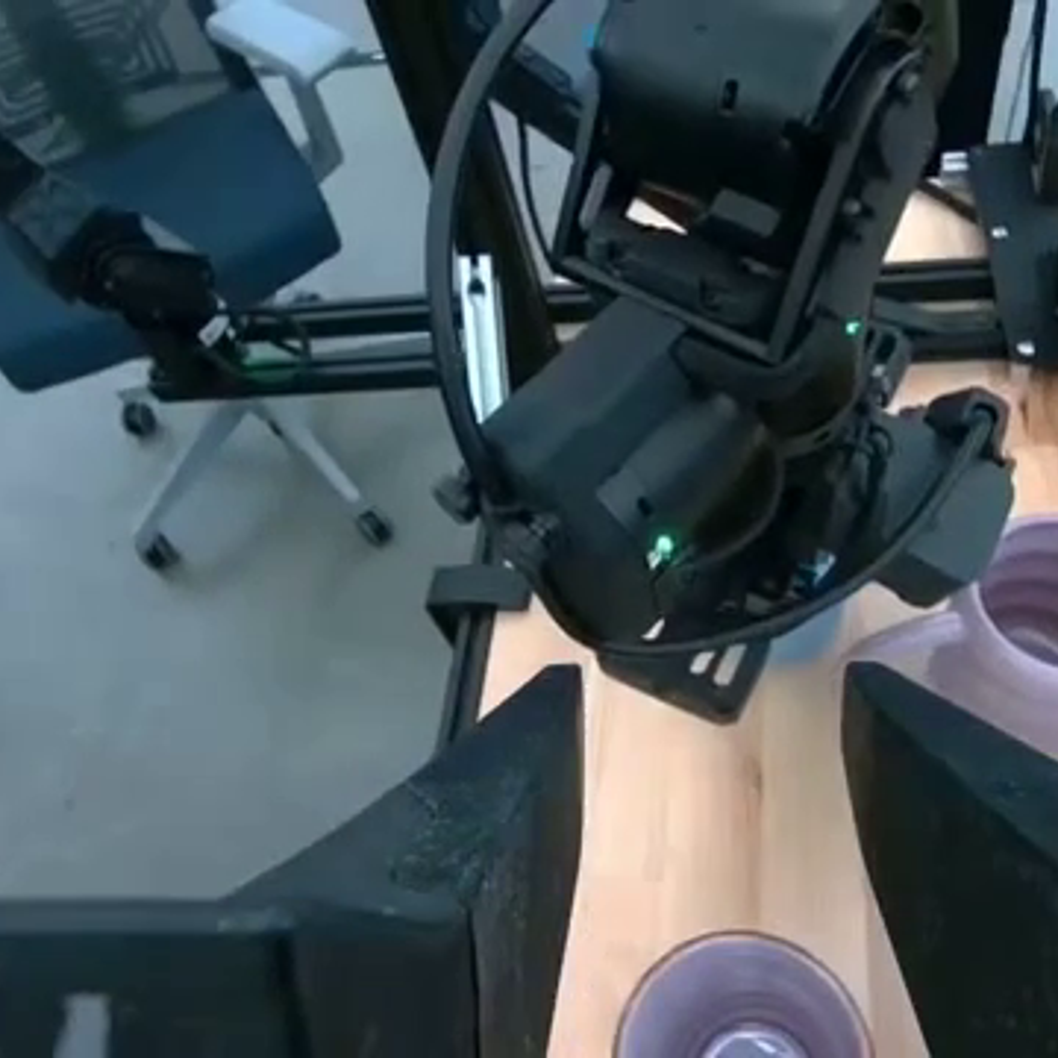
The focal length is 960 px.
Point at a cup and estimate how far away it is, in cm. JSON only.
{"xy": [736, 1000], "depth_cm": 36.4}
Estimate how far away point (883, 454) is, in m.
0.317
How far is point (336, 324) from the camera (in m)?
0.678
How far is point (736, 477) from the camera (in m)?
0.251
